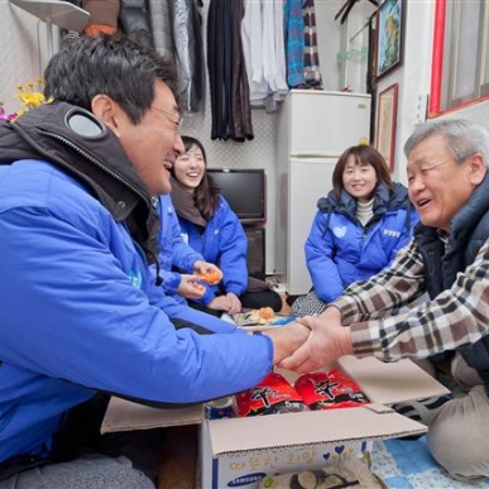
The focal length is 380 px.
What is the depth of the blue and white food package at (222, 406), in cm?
89.7
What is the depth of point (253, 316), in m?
1.986
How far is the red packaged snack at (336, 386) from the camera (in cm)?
101.7
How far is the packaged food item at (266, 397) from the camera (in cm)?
93.3
